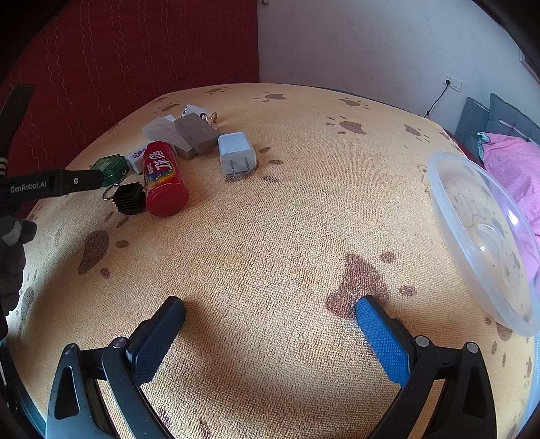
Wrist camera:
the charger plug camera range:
163 millimeters
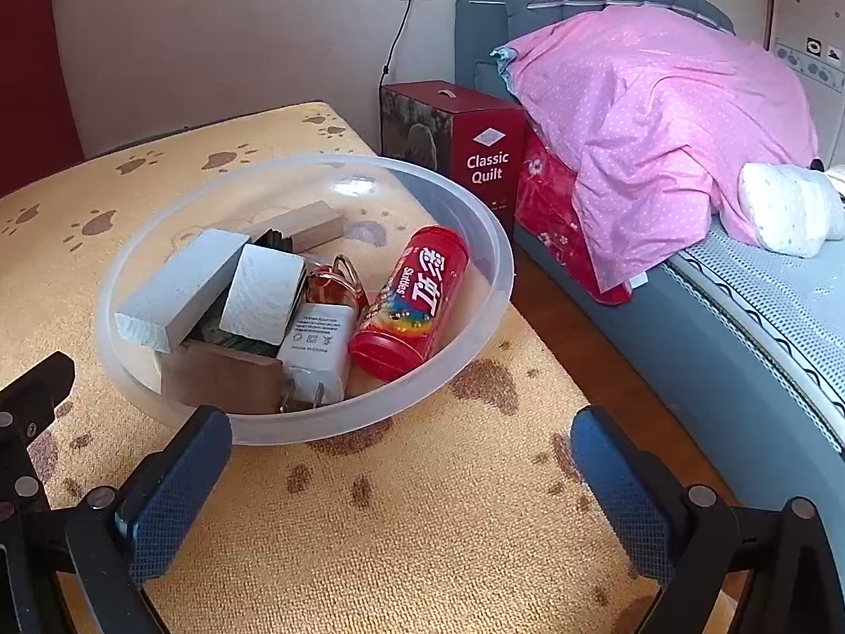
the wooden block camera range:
261 millimeters
